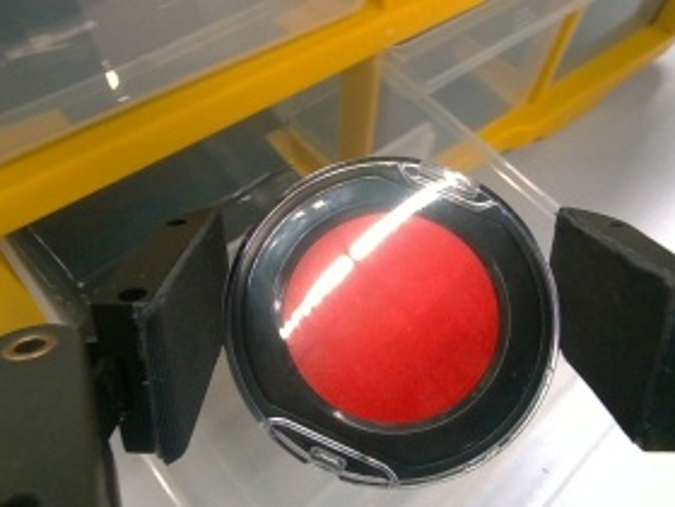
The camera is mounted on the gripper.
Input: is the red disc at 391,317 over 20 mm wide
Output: yes
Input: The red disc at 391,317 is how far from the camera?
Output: The red disc at 391,317 appears at a camera distance of 89 mm.
